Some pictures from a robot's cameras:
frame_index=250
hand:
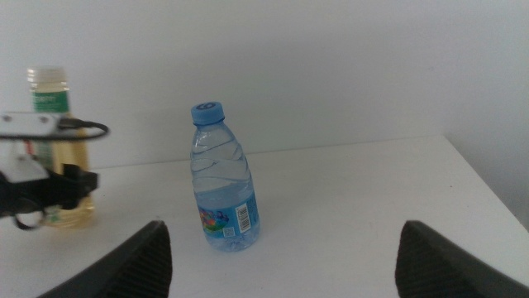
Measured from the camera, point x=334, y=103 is 613 mm away.
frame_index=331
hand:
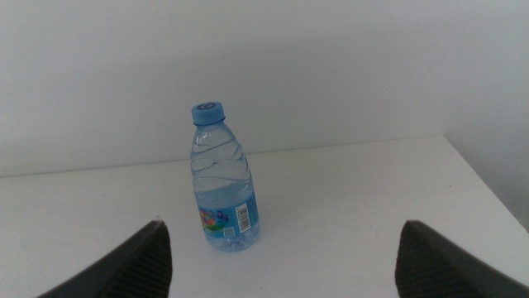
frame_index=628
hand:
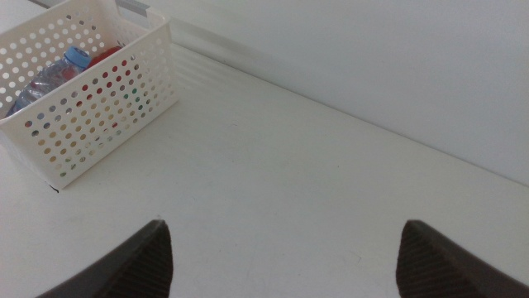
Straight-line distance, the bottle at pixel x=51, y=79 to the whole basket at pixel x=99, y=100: 123 mm.
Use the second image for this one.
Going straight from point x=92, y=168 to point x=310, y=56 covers 455 mm.
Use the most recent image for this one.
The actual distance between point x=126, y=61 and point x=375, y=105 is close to 360 mm.
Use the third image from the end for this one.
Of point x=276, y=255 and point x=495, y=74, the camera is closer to point x=276, y=255.
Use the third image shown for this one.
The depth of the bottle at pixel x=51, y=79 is 556 mm.
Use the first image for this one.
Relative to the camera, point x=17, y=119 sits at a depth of 401 mm.
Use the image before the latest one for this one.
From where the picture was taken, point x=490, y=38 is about 546 mm away.
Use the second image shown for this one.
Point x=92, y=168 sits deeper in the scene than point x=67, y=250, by 260 mm.
